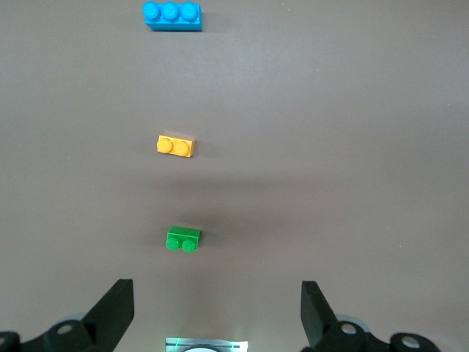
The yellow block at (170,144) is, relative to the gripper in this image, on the left.
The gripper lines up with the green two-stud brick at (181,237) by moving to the left.
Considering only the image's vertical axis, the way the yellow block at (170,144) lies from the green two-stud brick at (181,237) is up.
